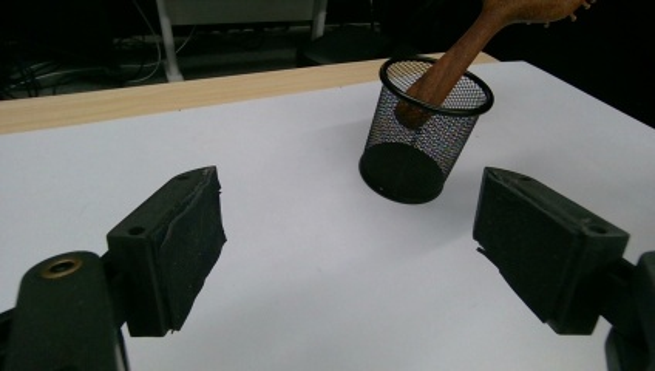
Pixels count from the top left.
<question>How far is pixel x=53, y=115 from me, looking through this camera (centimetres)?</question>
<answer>around 34.5 centimetres</answer>
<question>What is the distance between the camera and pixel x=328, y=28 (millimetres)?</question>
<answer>around 2243 millimetres</answer>
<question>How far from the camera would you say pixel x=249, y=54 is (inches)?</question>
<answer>around 74.4 inches</answer>
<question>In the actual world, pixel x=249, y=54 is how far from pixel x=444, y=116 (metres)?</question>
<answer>around 1.866 metres</answer>
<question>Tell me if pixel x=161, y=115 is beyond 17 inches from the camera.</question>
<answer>no</answer>
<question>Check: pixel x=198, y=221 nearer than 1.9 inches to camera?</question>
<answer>no</answer>
